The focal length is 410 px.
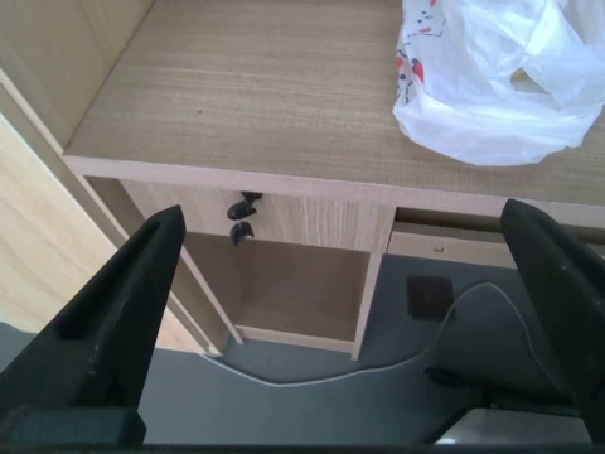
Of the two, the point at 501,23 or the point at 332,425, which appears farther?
the point at 332,425

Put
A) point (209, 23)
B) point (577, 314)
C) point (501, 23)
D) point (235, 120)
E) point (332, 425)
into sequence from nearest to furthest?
1. point (577, 314)
2. point (501, 23)
3. point (235, 120)
4. point (209, 23)
5. point (332, 425)

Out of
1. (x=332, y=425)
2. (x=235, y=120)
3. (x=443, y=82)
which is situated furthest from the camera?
(x=332, y=425)

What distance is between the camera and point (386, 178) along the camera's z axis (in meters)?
0.357

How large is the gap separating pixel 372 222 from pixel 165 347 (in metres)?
0.639

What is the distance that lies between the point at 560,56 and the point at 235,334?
0.821 meters

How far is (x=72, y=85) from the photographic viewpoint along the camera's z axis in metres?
0.390

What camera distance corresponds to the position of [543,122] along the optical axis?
31.0 centimetres

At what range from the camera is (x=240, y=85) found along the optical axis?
0.425 meters

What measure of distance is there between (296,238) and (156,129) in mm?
189

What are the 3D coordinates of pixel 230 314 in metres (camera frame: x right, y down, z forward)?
(-0.146, 0.178, 0.838)

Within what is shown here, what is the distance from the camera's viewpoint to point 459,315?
0.991m

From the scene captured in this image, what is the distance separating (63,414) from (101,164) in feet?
1.196

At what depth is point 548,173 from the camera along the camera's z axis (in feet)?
1.150

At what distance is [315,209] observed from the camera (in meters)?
0.421

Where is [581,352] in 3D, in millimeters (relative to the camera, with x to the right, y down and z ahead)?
(62, 28, 91)

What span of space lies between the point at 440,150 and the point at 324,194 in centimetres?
10.5

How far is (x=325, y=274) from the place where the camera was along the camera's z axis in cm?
93.5

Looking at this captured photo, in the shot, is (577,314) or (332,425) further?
(332,425)

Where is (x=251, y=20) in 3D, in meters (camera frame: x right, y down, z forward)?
(-0.059, -0.238, 0.481)

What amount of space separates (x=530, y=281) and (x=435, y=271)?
985 millimetres

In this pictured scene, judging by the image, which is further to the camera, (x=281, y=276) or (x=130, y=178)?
(x=281, y=276)

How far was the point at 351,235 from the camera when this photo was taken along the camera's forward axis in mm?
454
